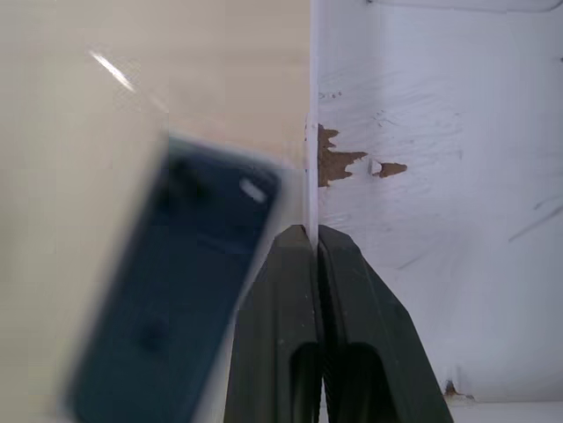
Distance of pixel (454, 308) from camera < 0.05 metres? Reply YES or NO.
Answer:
NO
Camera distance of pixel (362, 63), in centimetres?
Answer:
About 13 centimetres.
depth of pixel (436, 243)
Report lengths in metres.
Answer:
About 0.13 metres from the camera.
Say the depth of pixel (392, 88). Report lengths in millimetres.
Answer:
Roughly 131 millimetres from the viewpoint.
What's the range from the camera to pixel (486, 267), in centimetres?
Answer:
I'd say 12 centimetres.
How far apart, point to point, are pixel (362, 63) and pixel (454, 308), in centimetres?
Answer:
Close to 10 centimetres.
